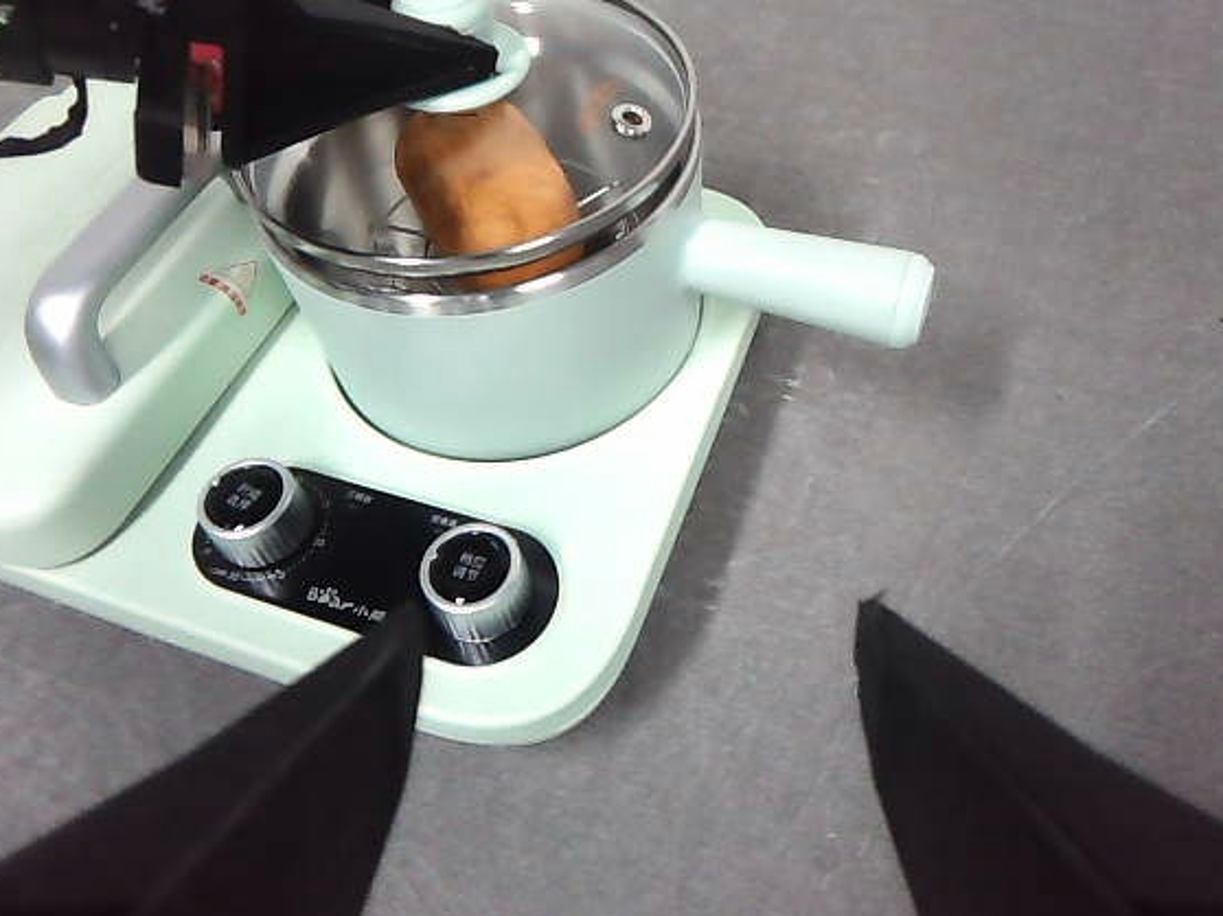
Swinging the camera to the left, is the side handle lost from view later or earlier than the middle of the current shot?

earlier

If something is placed just left of the lid in the picture, is it on the side of the lid that faces the side handle?

no

